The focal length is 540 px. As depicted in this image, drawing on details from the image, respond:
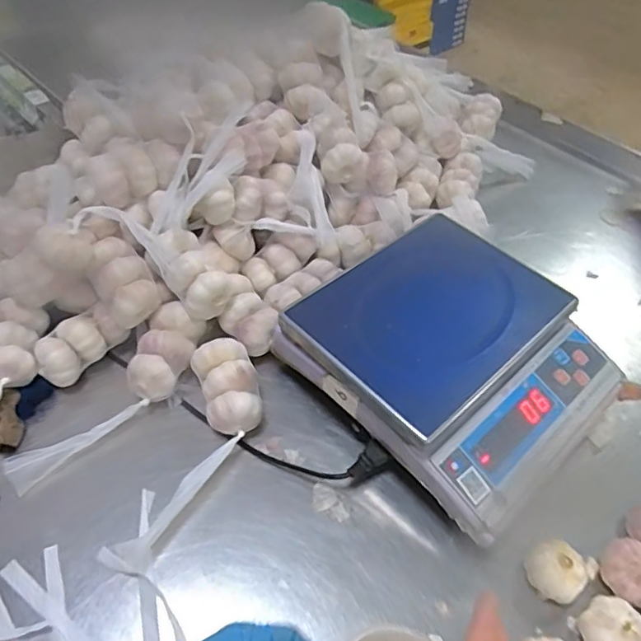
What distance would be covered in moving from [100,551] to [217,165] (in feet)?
1.43

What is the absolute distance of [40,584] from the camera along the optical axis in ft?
1.62

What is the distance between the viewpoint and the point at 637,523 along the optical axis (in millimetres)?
536

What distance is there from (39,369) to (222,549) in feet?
0.94

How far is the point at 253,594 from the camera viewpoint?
0.50 meters

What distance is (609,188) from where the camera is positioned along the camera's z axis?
95.5 cm

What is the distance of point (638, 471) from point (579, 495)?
0.08m

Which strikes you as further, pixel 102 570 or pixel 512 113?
pixel 512 113

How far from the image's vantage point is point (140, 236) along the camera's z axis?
2.063 ft

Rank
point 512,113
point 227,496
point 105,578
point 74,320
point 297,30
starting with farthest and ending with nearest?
point 512,113
point 297,30
point 74,320
point 227,496
point 105,578

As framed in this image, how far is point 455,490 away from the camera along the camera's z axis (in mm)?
510

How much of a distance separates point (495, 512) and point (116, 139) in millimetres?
661

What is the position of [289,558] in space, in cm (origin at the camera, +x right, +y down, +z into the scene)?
(-3.0, 23.0, 52.4)

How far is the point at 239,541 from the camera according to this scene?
1.743 ft

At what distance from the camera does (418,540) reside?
21.48 inches

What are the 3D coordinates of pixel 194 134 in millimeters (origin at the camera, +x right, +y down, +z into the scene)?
(-149, -220, 641)

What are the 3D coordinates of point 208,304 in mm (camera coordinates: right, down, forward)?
(-129, -18, 623)

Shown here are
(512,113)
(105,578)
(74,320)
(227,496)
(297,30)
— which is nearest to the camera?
(105,578)

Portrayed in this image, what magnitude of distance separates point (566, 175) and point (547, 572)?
0.73 metres

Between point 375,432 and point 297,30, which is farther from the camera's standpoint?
point 297,30

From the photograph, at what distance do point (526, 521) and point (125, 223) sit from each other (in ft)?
1.80

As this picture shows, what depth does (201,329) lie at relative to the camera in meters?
0.65
